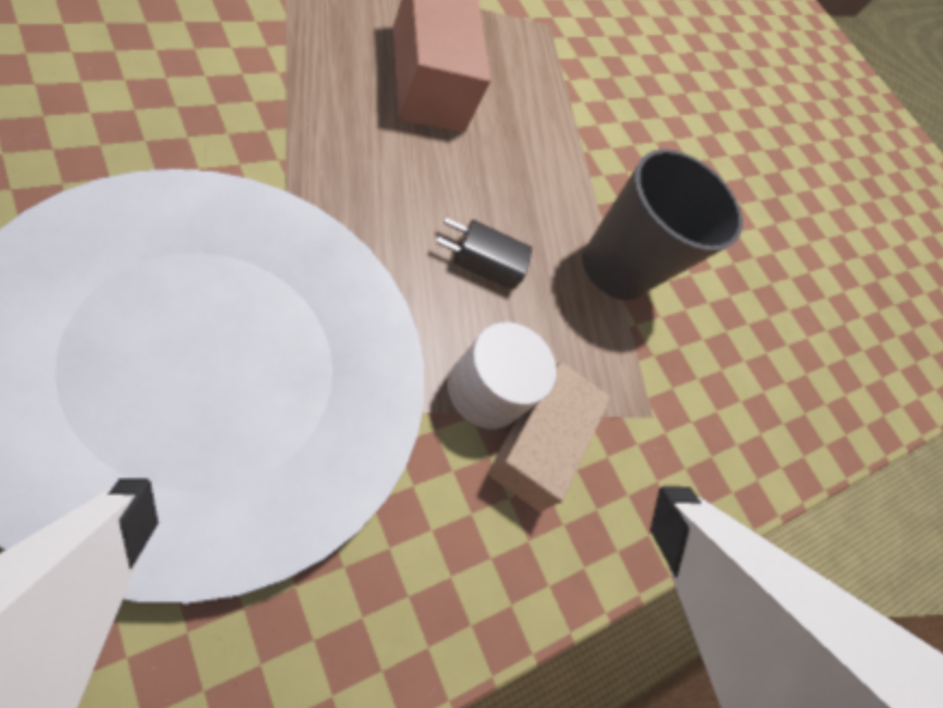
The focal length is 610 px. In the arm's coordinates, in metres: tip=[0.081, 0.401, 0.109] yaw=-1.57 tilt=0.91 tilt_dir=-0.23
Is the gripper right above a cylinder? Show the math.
Cylinder: at (500, 376)
Spot straight below the gripper: (291, 590)
Gap right in the image ≈ 0.099 m
Gap up in the image ≈ 0.113 m
Image right, in the arm's axes = (cos(yaw), sin(yaw)) = (cos(-1.57), sin(-1.57)) = (0.001, -1.000)
Image up, in the arm's axes = (-sin(yaw), cos(yaw)) = (1.000, 0.001)
Move = gap right × image right + gap up × image up = 0.099 × (0.001, -1.000) + 0.113 × (1.000, 0.001) = (0.113, -0.099) m
Target = tip + move = (0.081, 0.401) + (0.113, -0.099) = (0.194, 0.302) m
Length of the move = √(0.113² + (-0.099)²) = 0.150 m
Lined up (within 0.02 m)? 0.150 ≥ 0.02, so no
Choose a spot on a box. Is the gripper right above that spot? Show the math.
Box: at (550, 441)
Spot straight below the gripper: (291, 590)
Gap right in the image ≈ 0.136 m
Gap up in the image ≈ 0.084 m
Image right, in the arm's axes = (cos(yaw), sin(yaw)) = (cos(-1.57), sin(-1.57)) = (0.001, -1.000)
Image up, in the arm's axes = (-sin(yaw), cos(yaw)) = (1.000, 0.001)
Move = gap right × image right + gap up × image up = 0.136 × (0.001, -1.000) + 0.084 × (1.000, 0.001) = (0.084, -0.136) m
Target = tip + move = (0.081, 0.401) + (0.084, -0.136) = (0.165, 0.265) m
Length of the move = √(0.084² + (-0.136)²) = 0.160 m
Lined up (within 0.02 m)? 0.160 ≥ 0.02, so no
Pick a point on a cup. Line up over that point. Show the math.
Cup: at (650, 248)
Spot straight below the gripper: (291, 590)
Gap right in the image ≈ 0.201 m
Gap up in the image ≈ 0.210 m
Image right, in the arm's axes = (cos(yaw), sin(yaw)) = (cos(-1.57), sin(-1.57)) = (0.001, -1.000)
Image up, in the arm's axes = (-sin(yaw), cos(yaw)) = (1.000, 0.001)
Move = gap right × image right + gap up × image up = 0.201 × (0.001, -1.000) + 0.210 × (1.000, 0.001) = (0.210, -0.201) m
Target = tip + move = (0.081, 0.401) + (0.210, -0.201) = (0.291, 0.200) m
Length of the move = √(0.210² + (-0.201)²) = 0.291 m
Lined up before moving (within 0.02 m)? 0.291 ≥ 0.02, so no
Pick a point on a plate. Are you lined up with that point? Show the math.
Plate: at (177, 376)
Spot straight below the gripper: (291, 590)
Gap right in the image ≈ -0.072 m
Gap up in the image ≈ 0.104 m
Image right, in the arm's axes = (cos(yaw), sin(yaw)) = (cos(-1.57), sin(-1.57)) = (0.001, -1.000)
Image up, in the arm's axes = (-sin(yaw), cos(yaw)) = (1.000, 0.001)
Move = gap right × image right + gap up × image up = -0.072 × (0.001, -1.000) + 0.104 × (1.000, 0.001) = (0.104, 0.072) m
Target = tip + move = (0.081, 0.401) + (0.104, 0.072) = (0.185, 0.473) m
Length of the move = √(0.104² + 0.072²) = 0.126 m
Lined up (within 0.02 m)? 0.126 ≥ 0.02, so no
